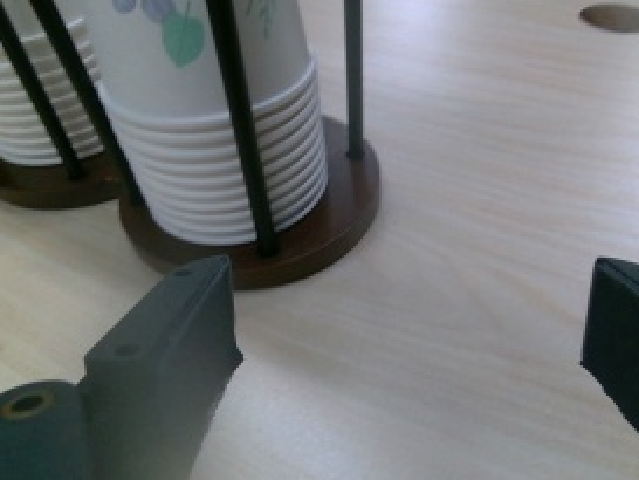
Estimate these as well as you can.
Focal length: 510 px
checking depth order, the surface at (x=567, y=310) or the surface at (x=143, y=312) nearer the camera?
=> The surface at (x=143, y=312)
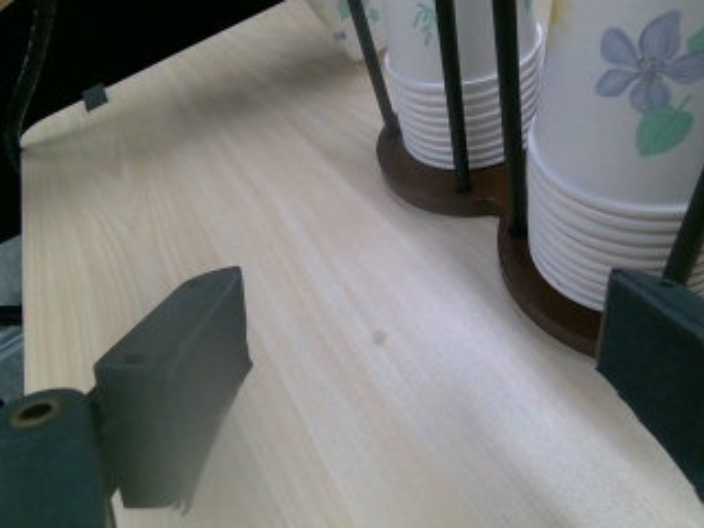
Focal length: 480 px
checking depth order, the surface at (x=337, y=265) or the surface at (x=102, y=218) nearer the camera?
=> The surface at (x=337, y=265)
